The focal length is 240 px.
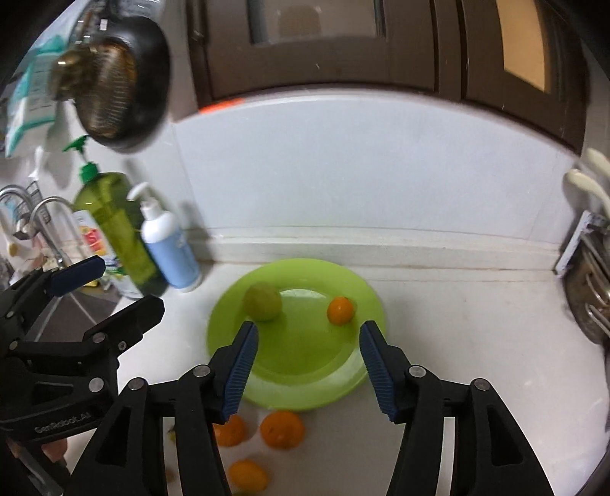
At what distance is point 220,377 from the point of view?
70 millimetres

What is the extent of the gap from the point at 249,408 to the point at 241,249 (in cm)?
24.6

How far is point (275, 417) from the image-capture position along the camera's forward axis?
0.591ft

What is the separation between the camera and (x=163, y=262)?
29.9 centimetres

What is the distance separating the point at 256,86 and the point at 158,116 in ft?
0.482

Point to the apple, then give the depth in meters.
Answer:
(263, 301), 0.272 meters

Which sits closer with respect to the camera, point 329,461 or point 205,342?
point 329,461

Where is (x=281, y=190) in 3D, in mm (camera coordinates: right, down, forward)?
(-37, -98, 313)

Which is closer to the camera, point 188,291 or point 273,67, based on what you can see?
point 273,67

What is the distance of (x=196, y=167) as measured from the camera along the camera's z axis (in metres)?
0.296

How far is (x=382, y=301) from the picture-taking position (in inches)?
12.29

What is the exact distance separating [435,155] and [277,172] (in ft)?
0.684

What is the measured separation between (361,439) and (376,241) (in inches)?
10.43

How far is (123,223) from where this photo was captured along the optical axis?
256 mm

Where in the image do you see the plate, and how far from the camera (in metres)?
(305, 374), 0.240 metres

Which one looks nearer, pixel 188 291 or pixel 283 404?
pixel 283 404

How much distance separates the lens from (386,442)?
176 millimetres

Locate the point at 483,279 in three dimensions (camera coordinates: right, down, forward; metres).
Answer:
(0.297, 0.029, 0.318)

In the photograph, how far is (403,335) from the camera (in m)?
0.270
